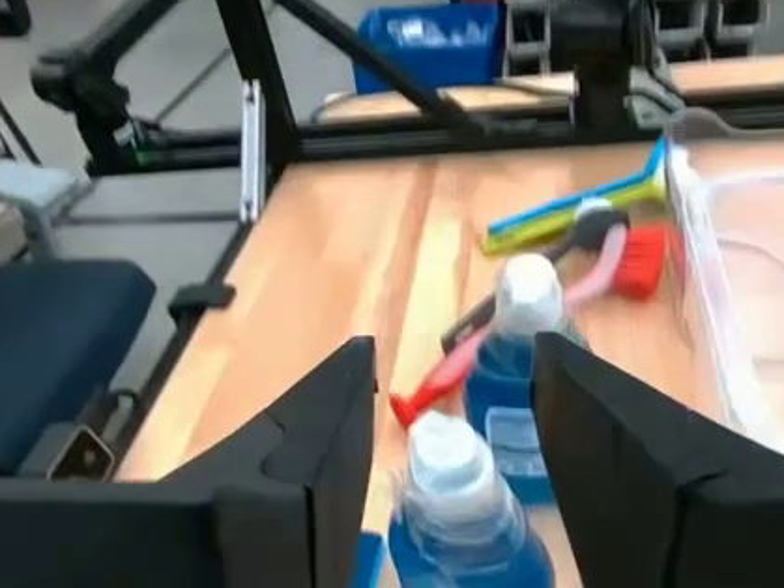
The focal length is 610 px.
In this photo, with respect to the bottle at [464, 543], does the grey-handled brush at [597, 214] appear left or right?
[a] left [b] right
[b]
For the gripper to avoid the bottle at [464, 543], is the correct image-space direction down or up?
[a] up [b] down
[a]
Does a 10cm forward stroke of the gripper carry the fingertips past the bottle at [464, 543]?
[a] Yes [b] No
[a]
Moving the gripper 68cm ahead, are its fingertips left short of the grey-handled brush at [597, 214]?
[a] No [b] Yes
[a]
